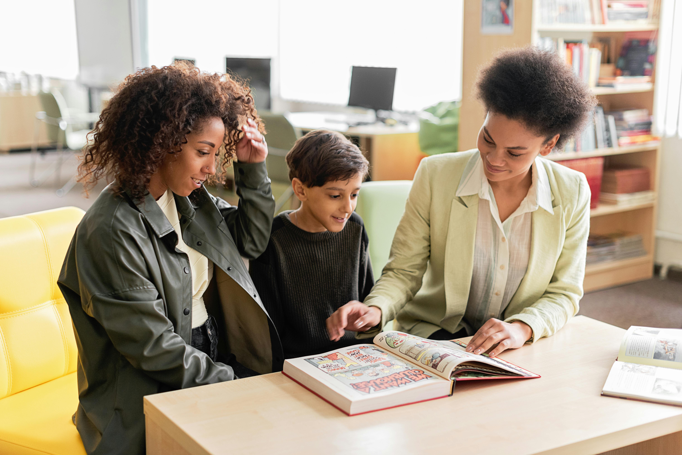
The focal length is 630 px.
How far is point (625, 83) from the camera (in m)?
3.64
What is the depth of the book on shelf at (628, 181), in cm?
383.8
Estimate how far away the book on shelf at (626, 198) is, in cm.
381.1
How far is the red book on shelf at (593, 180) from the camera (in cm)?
362.5
